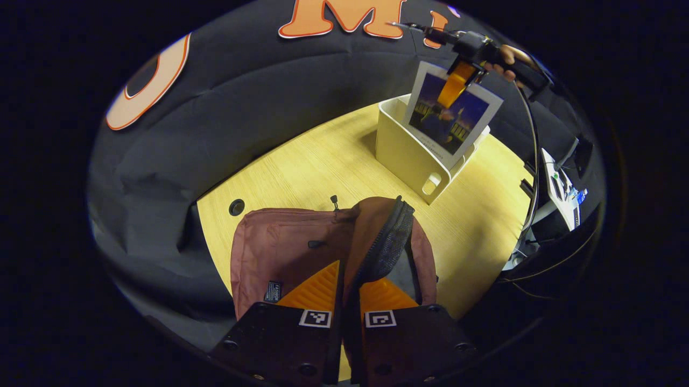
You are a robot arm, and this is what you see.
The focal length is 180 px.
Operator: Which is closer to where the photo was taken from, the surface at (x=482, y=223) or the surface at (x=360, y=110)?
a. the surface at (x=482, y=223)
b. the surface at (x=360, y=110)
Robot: a
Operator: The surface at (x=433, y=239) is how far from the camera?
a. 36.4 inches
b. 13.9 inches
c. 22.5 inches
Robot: b
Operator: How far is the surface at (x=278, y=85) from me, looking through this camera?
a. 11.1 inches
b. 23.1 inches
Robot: a
